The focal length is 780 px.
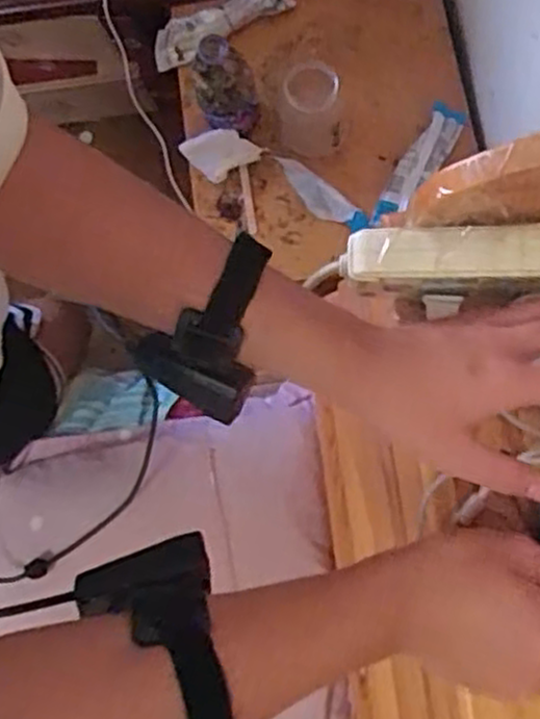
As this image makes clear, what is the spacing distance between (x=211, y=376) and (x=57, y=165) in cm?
14.7

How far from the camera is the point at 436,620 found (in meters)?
0.416

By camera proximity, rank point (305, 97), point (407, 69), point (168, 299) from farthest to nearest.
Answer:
point (407, 69), point (305, 97), point (168, 299)

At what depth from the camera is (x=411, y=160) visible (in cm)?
91.2

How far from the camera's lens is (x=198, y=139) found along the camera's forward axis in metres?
0.942

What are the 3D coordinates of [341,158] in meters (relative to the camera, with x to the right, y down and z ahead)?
(0.090, -0.253, 0.948)

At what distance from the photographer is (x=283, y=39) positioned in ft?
3.144

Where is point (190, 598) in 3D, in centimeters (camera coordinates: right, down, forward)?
(-3.7, 11.5, 41.3)

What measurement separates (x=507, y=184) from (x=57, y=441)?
0.670 metres

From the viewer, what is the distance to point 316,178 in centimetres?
92.7

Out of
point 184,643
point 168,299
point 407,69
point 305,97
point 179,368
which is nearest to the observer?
point 184,643

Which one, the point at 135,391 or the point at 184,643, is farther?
the point at 135,391

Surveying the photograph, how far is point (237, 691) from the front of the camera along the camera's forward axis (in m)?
0.388

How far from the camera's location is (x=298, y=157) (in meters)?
0.941

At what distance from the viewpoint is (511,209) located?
0.423m

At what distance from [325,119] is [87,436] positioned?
45.1 centimetres

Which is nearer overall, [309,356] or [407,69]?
[309,356]

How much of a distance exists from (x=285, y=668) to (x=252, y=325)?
167 mm

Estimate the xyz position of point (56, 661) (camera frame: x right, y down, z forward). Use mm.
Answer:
(-91, 128, 375)

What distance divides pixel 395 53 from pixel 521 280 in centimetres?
60.1

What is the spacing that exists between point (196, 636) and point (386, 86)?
74.7 centimetres

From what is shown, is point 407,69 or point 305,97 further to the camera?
point 407,69

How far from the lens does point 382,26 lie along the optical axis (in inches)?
37.39
